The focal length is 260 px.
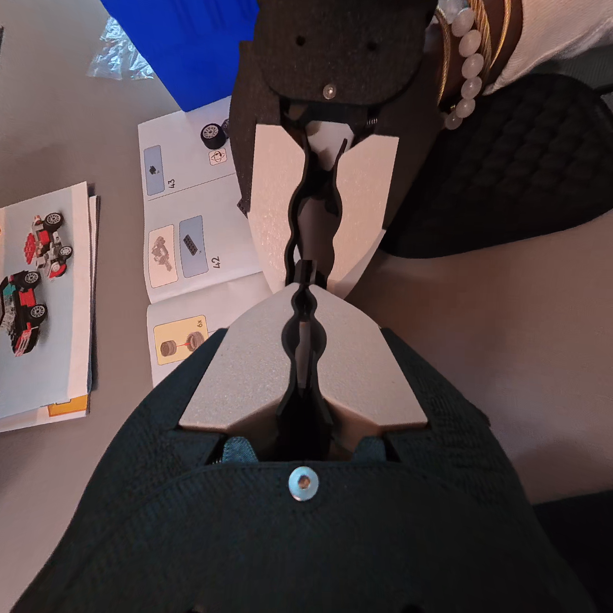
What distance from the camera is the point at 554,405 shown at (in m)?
0.154

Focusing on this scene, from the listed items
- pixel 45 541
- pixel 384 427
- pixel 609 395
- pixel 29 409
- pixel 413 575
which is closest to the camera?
pixel 413 575

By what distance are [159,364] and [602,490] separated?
0.283 metres

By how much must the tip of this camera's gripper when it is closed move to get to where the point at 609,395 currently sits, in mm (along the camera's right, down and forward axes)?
(179, 62, 8)

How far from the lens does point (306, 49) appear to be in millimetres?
110

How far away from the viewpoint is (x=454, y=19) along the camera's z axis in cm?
14.0

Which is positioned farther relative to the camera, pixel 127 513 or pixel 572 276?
pixel 572 276

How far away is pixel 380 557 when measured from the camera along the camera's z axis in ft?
0.133

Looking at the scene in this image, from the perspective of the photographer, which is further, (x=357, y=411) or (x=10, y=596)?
(x=10, y=596)

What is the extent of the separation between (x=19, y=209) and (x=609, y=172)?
0.477 meters

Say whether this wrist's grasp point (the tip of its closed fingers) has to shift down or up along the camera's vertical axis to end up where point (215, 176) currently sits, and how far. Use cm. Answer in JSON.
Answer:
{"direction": "up", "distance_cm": 10.7}

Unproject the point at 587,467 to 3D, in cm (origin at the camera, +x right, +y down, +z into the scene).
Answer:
(15.8, 9.0, 14.4)

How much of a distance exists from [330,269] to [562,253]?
15.7cm

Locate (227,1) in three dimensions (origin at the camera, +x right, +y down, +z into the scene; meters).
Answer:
(-0.058, -0.222, 0.188)

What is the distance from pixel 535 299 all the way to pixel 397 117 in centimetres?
14.7

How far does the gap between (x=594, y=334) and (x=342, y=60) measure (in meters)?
0.211

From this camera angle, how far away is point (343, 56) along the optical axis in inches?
4.29

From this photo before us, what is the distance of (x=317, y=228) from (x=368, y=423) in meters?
0.168

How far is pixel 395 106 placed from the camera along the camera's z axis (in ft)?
0.375

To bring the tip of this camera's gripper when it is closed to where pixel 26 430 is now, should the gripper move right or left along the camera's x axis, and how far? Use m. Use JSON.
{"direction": "left", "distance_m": 0.210}

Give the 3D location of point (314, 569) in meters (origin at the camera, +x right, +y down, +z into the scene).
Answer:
(0.001, 0.040, 0.040)

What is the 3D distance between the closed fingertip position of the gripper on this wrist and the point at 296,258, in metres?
0.063

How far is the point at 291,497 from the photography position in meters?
0.048

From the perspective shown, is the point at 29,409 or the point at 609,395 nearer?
the point at 609,395

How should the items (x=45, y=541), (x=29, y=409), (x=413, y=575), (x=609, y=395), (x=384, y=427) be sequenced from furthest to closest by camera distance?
(x=29, y=409)
(x=45, y=541)
(x=609, y=395)
(x=384, y=427)
(x=413, y=575)

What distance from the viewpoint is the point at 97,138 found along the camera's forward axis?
0.866 feet

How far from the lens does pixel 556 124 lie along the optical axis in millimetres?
177
